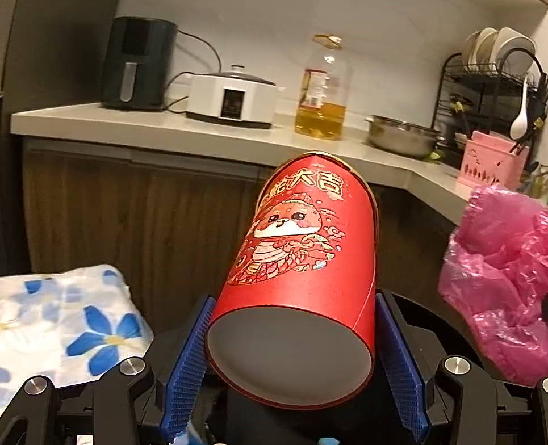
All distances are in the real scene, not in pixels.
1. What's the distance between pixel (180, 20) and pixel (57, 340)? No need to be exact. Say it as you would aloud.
One hundred eighteen centimetres
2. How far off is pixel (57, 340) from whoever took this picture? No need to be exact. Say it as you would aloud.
Thirty centimetres
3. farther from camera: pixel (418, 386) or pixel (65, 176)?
Pixel (65, 176)
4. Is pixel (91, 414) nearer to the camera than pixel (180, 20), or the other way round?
Pixel (91, 414)
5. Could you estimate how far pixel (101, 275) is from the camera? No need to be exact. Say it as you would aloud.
Forty-three centimetres
